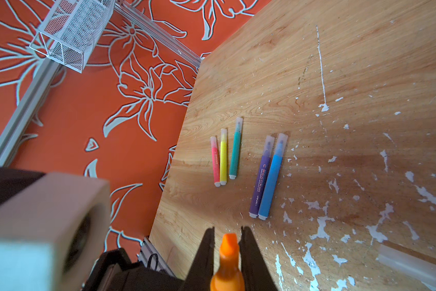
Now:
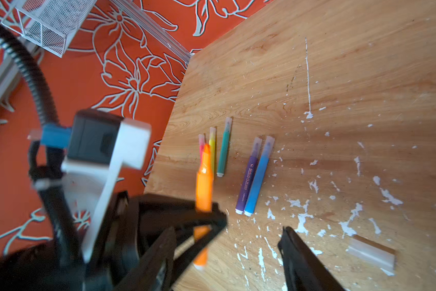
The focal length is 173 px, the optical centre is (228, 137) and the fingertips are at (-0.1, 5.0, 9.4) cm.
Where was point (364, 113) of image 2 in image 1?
[388, 100]
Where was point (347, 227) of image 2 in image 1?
[375, 232]
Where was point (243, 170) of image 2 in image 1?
[256, 171]
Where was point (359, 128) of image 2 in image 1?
[384, 117]
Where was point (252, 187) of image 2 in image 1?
[266, 189]
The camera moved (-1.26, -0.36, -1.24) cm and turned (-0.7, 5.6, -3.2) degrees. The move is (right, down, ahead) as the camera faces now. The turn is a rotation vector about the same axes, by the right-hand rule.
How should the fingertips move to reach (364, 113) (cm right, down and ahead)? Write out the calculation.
In image 1: (388, 100)
Lens distortion: small
Without the rotation = (388, 100) rotated by (0.7, -5.6, 3.2) degrees = (361, 109)
Shift in y = 109 - 113 = -4 px, too small to triangulate
Depth ≈ 23.4 cm
Right of the camera ≈ 18.4 cm
Down from the camera ≈ -3.0 cm
From the fingertips = (right, down, depth) - fingertips = (18.4, -3.0, 23.4) - (-0.1, 5.0, 9.4) = (18.5, -8.0, 14.0) cm
If I closed now, would that point be between the fingertips? no
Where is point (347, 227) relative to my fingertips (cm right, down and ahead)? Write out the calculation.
In image 1: (375, 232)
Lens distortion: small
Without the rotation = (375, 232) rotated by (0.7, -5.6, 3.2) degrees = (342, 230)
Shift in x = 342 - 347 = -5 px, too small to triangulate
Depth ≈ 20.4 cm
Right of the camera ≈ 14.0 cm
Down from the camera ≈ 9.9 cm
From the fingertips = (right, down, depth) - fingertips = (14.0, 9.9, 20.4) - (-0.1, 5.0, 9.4) = (14.1, 4.9, 11.0) cm
If I closed now, would that point be between the fingertips? no
